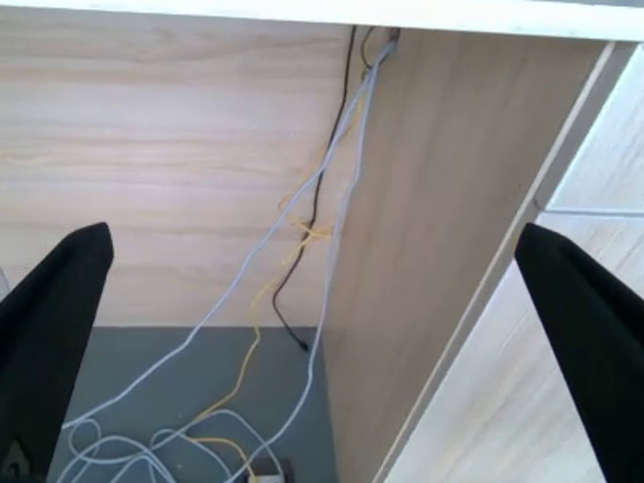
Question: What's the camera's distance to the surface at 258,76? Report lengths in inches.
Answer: Roughly 32.3 in

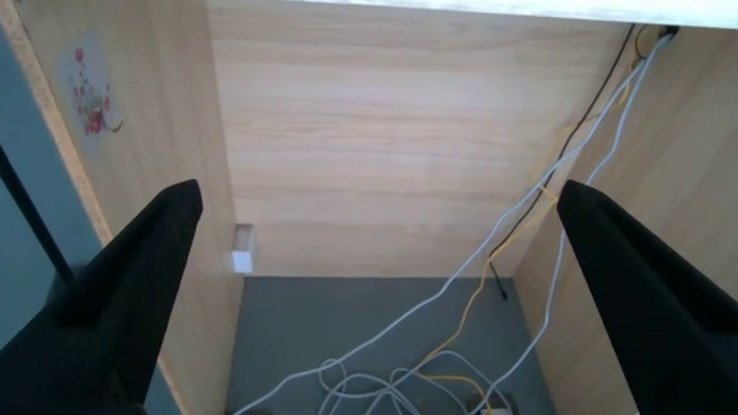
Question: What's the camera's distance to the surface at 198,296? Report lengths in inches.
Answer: Roughly 29.1 in

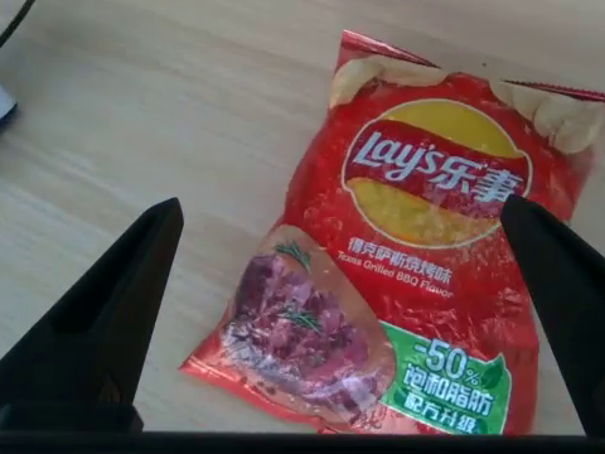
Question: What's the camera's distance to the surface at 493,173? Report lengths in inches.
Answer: Roughly 7.4 in

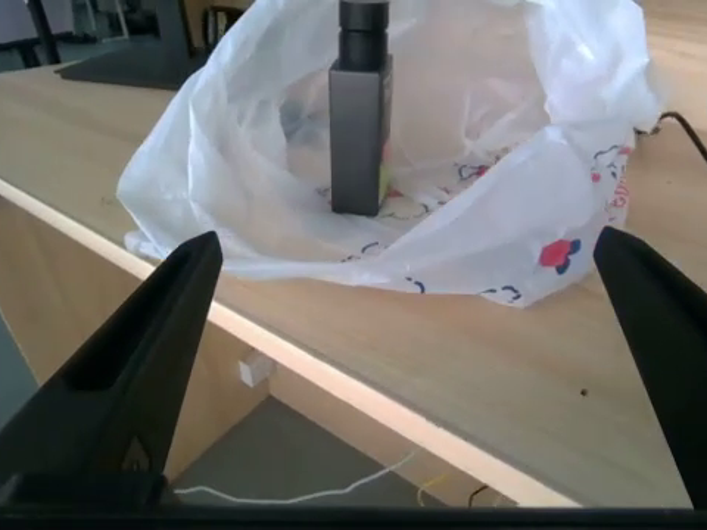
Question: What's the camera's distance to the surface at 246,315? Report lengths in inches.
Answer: Roughly 10.0 in

